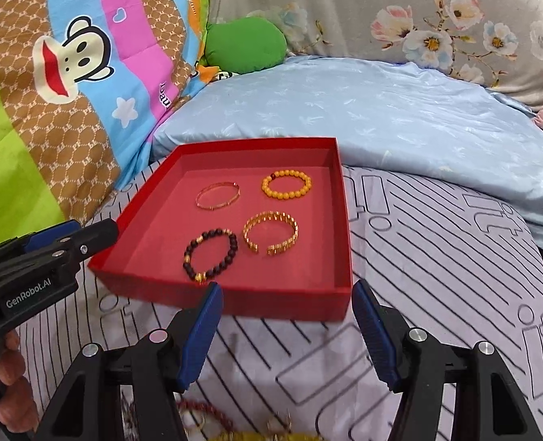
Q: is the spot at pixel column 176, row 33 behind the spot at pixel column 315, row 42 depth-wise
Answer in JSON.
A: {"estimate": false}
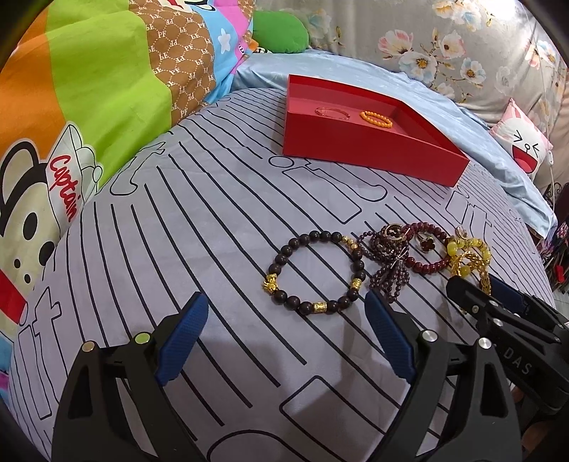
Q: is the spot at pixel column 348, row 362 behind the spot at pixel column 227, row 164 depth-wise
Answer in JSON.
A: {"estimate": false}
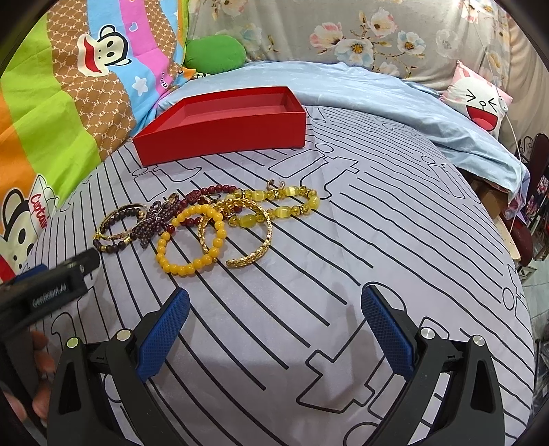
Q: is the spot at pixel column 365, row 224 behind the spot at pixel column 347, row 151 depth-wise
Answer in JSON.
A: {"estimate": false}
